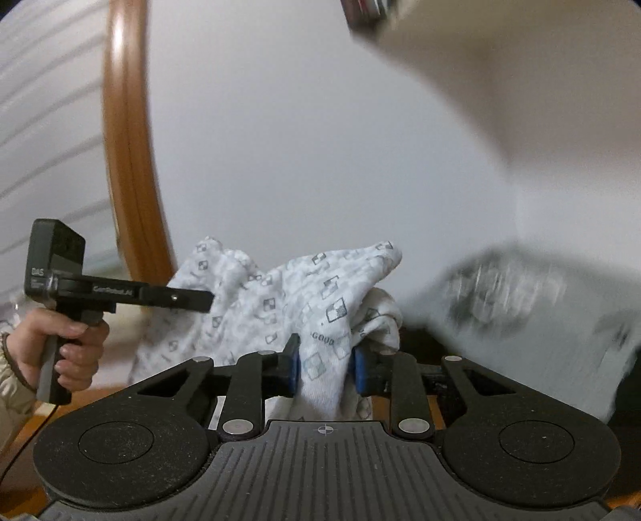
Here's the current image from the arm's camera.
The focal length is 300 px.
Query: Depth difference? point 552,394 vs. point 430,378.
Result: approximately 8.4 cm
Query: How far do you reckon point 338,215 is from point 89,234?
Result: approximately 42.5 cm
Query: Point 116,276 closer than 70 cm to the lens?
Result: yes
Query: what is distance of point 355,132 to the camera
Result: approximately 42.1 cm
Query: So how far away from us is point 338,215 in this picture?
Result: approximately 43.4 cm
